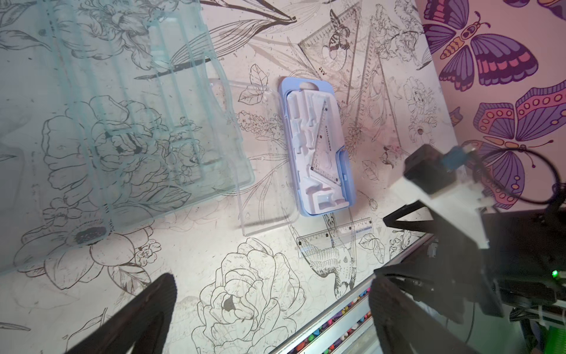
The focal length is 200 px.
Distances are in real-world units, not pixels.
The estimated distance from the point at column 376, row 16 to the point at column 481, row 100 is 0.35 metres.
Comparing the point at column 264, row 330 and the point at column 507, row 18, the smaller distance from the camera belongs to the point at column 264, row 330.
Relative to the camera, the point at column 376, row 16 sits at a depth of 0.46 metres.
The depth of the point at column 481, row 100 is 0.51 metres.
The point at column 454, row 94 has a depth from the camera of 0.56 metres.
